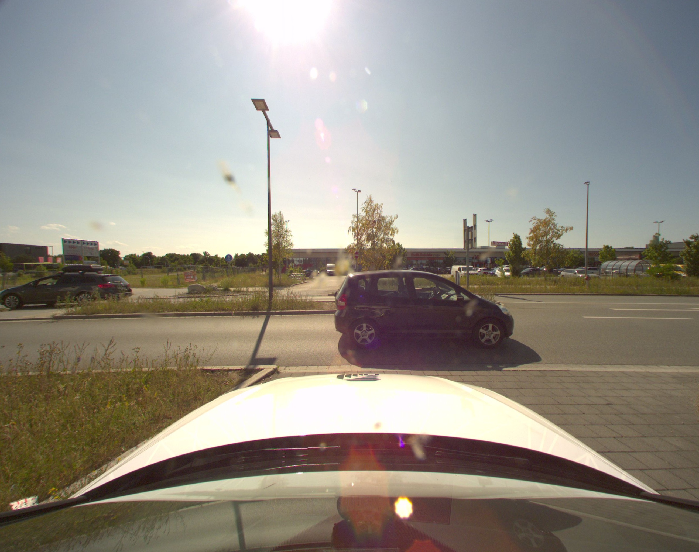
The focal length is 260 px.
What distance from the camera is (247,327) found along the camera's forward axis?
6958mm

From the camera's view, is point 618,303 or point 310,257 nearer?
point 618,303

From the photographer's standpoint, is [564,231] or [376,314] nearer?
[376,314]

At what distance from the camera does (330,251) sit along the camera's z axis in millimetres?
64077

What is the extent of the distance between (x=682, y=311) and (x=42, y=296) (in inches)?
973

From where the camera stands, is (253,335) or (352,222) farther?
(352,222)

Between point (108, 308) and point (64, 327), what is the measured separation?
2018mm

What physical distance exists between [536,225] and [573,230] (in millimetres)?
2882

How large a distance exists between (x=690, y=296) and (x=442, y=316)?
1798 cm

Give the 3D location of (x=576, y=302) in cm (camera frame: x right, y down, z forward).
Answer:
(959, 120, 1127)

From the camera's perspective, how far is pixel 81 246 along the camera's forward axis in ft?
52.2

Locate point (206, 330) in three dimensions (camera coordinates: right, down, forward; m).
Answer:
(-3.80, 1.43, 6.73)

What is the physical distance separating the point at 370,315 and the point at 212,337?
3.82 meters

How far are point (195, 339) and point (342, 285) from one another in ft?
11.9

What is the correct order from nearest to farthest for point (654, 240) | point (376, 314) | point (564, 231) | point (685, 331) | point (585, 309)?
point (376, 314)
point (685, 331)
point (585, 309)
point (564, 231)
point (654, 240)

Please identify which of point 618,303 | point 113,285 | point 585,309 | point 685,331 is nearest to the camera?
point 685,331

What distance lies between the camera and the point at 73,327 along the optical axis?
727cm

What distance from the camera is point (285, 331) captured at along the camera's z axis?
21.6 ft

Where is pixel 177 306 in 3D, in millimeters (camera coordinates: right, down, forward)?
(-6255, 1108, 9254)

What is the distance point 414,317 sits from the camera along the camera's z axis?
516 cm

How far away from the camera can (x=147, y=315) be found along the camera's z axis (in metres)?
8.57

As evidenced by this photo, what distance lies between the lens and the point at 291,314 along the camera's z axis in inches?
338

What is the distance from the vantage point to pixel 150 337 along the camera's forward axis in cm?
621
